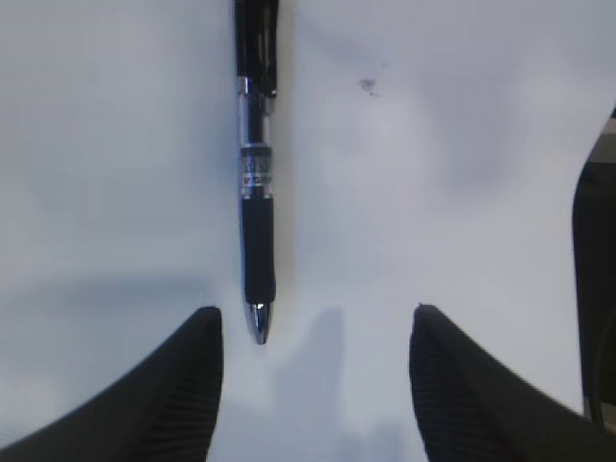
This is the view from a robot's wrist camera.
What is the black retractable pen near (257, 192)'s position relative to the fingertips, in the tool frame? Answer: Travel 2.0 centimeters to the left, 2.2 centimeters up and 5.4 centimeters forward.
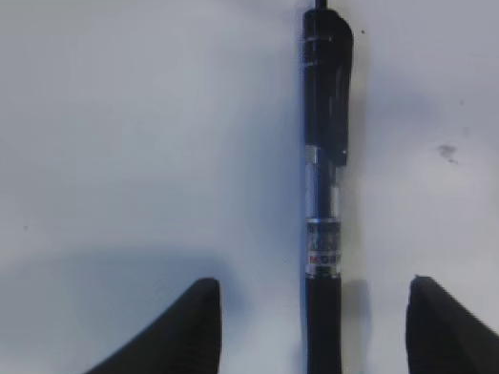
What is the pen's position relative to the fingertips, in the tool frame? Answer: Travel 0.3 centimeters to the right, 0.9 centimeters up and 2.6 centimeters forward.
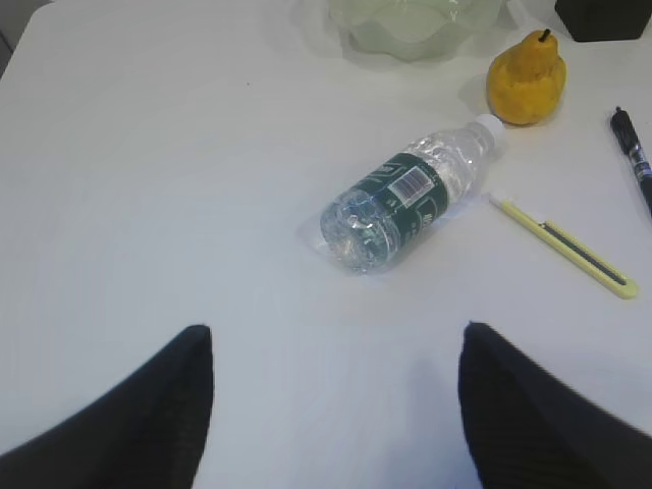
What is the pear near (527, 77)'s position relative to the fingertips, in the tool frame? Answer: Travel 16.8 centimeters to the right, 3.8 centimeters up and 35.1 centimeters forward.
